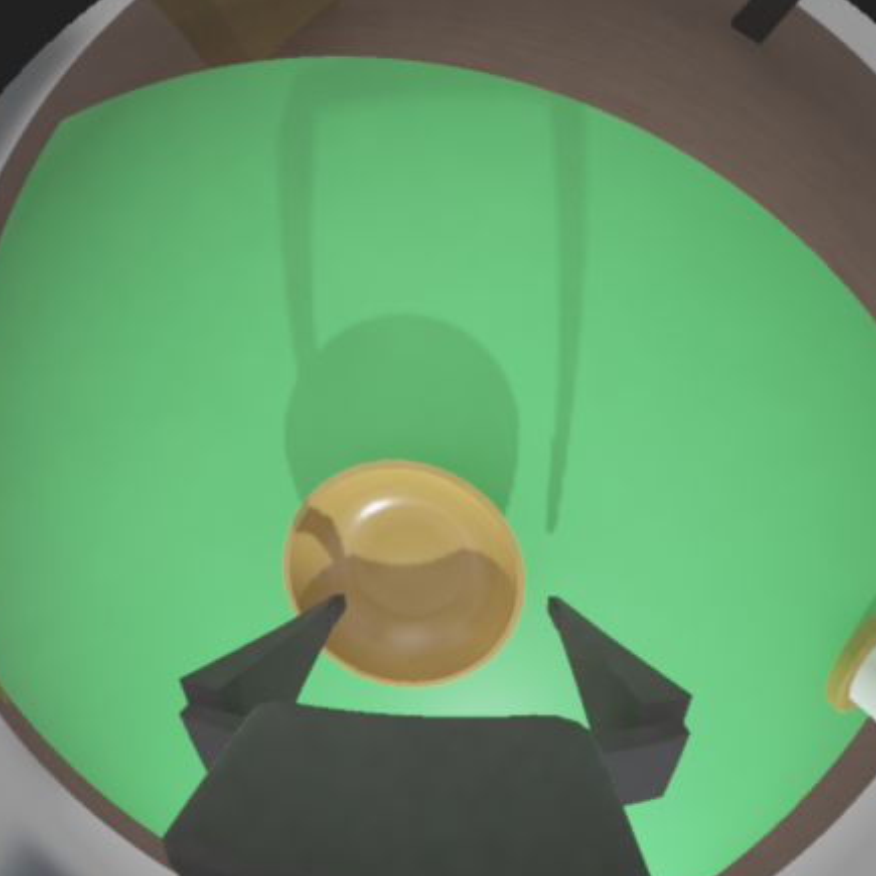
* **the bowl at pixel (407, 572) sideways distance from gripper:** Left by 0.7 inches.
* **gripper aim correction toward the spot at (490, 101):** Right by 0.8 inches; up by 10.2 inches.
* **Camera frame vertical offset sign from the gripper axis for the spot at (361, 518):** Up.
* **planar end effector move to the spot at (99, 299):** Left by 9.2 inches; up by 6.9 inches.
